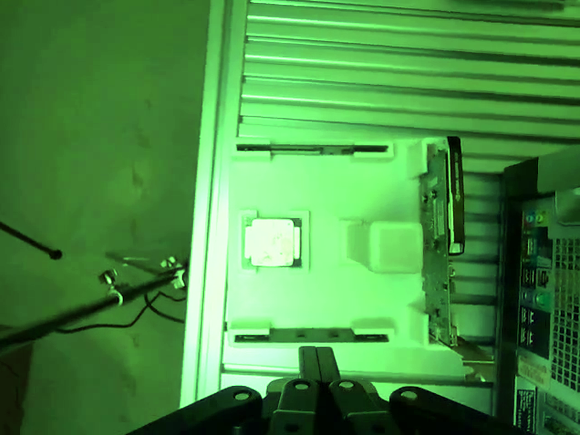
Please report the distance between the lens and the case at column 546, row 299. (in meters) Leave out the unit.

0.291

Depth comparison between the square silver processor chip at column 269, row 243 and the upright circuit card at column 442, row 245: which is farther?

square silver processor chip

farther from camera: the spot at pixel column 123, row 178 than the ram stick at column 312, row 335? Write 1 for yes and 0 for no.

1

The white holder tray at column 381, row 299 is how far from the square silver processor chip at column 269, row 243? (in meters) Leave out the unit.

0.118

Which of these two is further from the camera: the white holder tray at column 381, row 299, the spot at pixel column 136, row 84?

spot at pixel column 136, row 84

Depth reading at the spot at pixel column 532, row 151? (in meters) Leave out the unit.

0.349

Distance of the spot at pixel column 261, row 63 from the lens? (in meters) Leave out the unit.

0.355

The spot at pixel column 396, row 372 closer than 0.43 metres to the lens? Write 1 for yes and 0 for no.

1

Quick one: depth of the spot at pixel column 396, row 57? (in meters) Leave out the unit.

0.356

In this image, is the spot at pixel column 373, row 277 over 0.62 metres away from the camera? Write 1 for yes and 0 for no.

0

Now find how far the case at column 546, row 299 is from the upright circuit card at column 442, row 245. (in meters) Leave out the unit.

0.107

